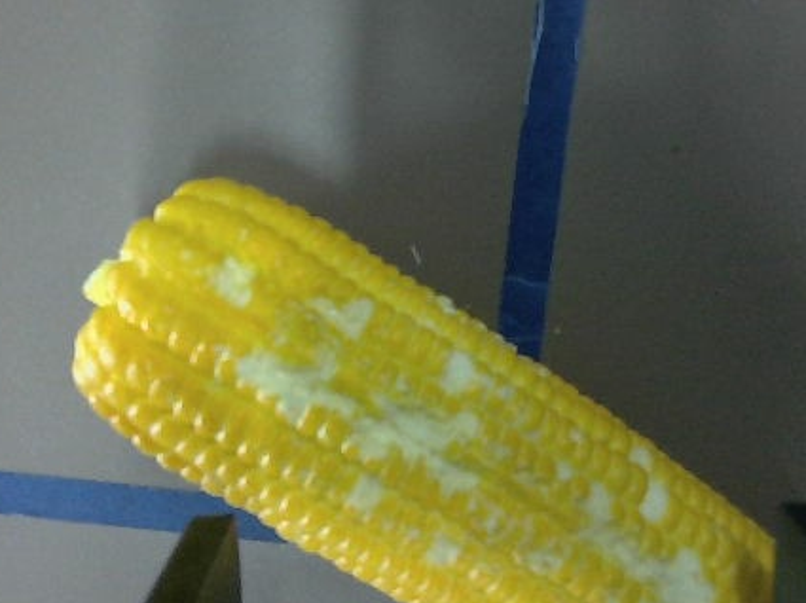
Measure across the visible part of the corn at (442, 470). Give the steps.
Physical span ≈ 4.7 cm
Opposite edges: (373, 586), (513, 352)
Apparent span = √((513 − 373)² + (586 − 352)²) = 273 px
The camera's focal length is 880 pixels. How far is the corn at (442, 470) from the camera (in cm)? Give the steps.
Distance from the camera = focal length × physical span ÷ apparent span = 880 × 4.7 ÷ 273 = 15.2 cm
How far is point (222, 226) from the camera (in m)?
0.151
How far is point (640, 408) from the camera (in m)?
0.194
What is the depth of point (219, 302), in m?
0.144
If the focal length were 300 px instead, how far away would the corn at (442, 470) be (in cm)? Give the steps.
Distance from the camera = focal length × physical span ÷ apparent span = 300 × 4.7 ÷ 273 = 5.2 cm
